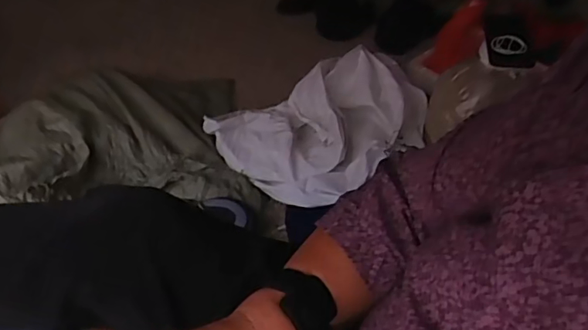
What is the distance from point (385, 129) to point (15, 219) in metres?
0.77

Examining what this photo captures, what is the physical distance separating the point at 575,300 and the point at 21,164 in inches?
47.85

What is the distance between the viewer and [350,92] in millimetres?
1123

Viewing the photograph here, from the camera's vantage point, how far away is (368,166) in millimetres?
1048

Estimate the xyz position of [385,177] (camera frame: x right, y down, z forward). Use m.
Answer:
(0.068, 0.009, 0.383)

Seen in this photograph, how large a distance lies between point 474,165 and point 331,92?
0.84m

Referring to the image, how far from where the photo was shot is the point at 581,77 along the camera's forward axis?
0.25m

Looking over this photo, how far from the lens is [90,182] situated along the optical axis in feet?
3.82

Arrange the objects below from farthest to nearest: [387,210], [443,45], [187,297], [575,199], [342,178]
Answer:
1. [443,45]
2. [342,178]
3. [187,297]
4. [387,210]
5. [575,199]

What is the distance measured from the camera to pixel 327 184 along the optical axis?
3.615 feet

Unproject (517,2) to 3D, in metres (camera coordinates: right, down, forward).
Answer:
(0.698, -0.507, 1.624)

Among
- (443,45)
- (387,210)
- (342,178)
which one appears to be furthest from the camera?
(443,45)

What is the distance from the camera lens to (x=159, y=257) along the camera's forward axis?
1.509ft

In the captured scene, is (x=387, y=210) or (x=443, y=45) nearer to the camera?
(x=387, y=210)

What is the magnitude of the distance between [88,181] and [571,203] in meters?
1.12

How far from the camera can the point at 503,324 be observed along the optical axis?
23.0 centimetres

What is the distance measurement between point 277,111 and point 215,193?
0.799 ft

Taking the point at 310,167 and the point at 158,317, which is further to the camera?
the point at 310,167

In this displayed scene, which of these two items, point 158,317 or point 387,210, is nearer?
point 387,210

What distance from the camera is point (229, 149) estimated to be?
1.18 metres

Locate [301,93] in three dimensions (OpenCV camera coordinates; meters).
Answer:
(0.017, -0.163, 1.178)

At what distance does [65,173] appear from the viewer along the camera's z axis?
118.6cm

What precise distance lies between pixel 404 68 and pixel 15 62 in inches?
49.38
